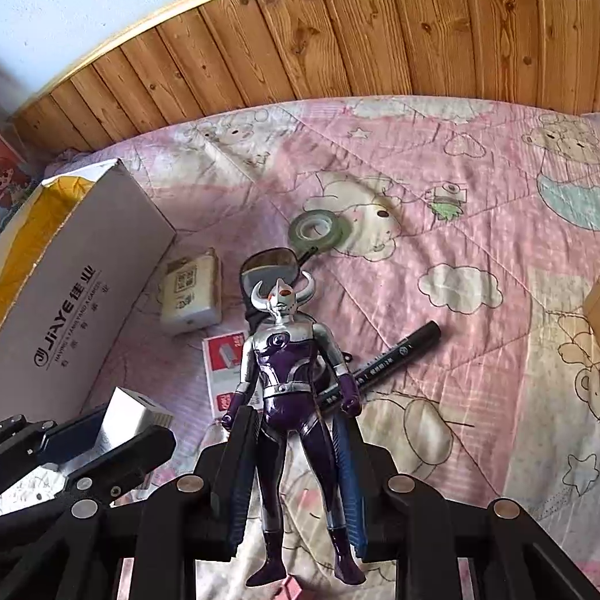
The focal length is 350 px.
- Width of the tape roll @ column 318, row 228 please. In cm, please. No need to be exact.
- 5 cm
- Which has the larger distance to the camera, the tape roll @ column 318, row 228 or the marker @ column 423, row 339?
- the tape roll
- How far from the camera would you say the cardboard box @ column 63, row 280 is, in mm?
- 266 mm
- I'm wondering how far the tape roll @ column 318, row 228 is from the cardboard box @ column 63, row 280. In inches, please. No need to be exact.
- 9 in
